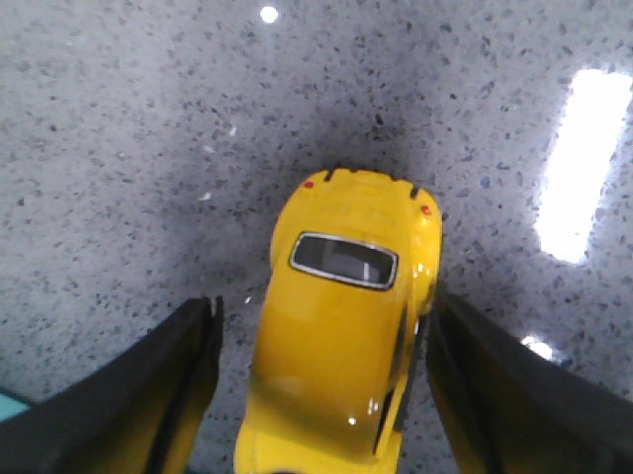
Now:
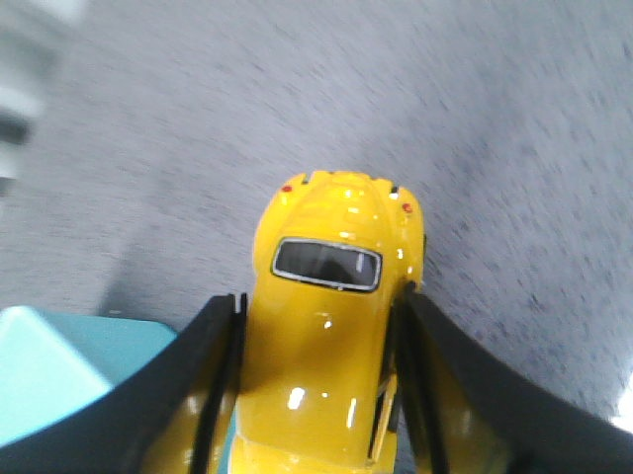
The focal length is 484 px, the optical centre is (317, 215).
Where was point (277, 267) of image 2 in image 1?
moved
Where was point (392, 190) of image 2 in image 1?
moved
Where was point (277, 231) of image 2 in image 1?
moved
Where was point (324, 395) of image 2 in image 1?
moved
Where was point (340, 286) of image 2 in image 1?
moved
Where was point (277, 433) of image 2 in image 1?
moved
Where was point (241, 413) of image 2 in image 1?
moved
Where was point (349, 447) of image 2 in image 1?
moved
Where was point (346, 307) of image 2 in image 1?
moved
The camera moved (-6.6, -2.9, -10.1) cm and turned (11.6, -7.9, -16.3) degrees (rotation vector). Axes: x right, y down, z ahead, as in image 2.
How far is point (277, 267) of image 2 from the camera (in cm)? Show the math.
Match in image 1: it moved, so can't triangulate
Estimated depth ≈ 11.7 cm
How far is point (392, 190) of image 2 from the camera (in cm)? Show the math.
Match in image 1: it moved, so can't triangulate
Estimated depth ≈ 13.2 cm
